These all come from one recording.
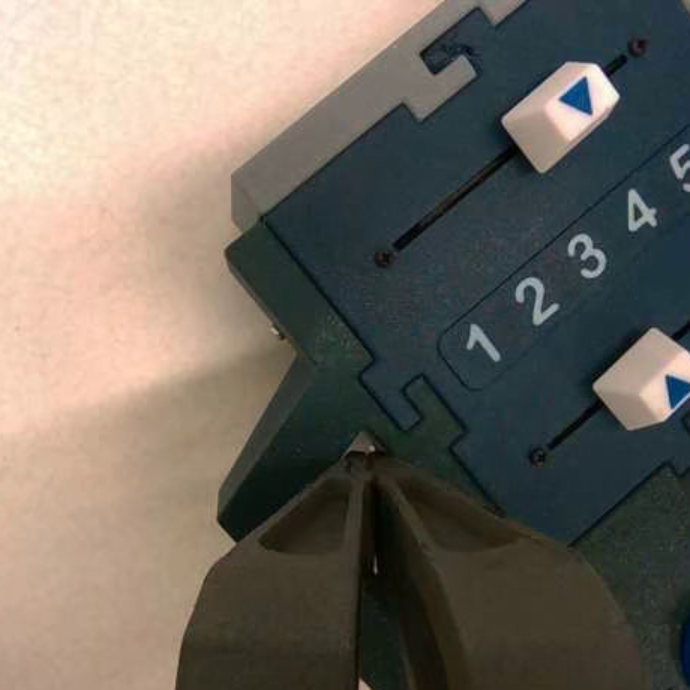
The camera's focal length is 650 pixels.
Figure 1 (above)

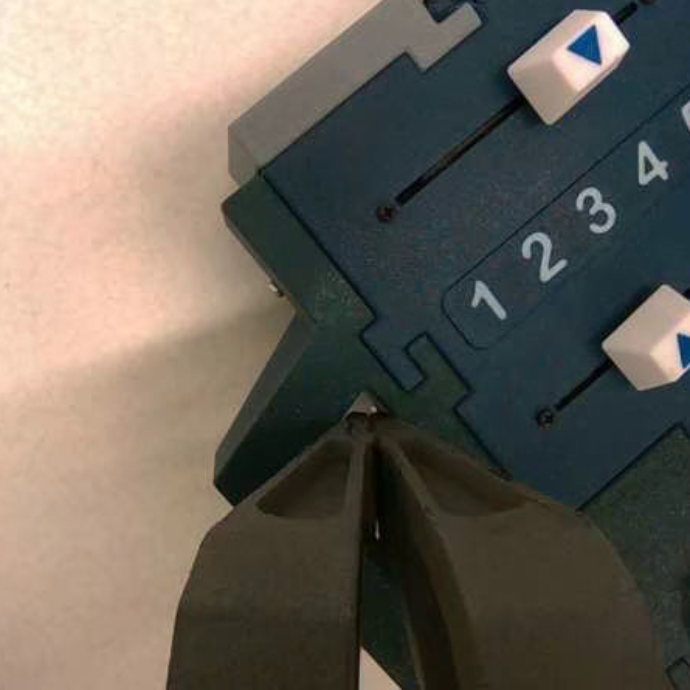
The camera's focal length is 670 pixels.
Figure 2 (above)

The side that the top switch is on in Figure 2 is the right.
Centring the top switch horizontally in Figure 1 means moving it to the left.
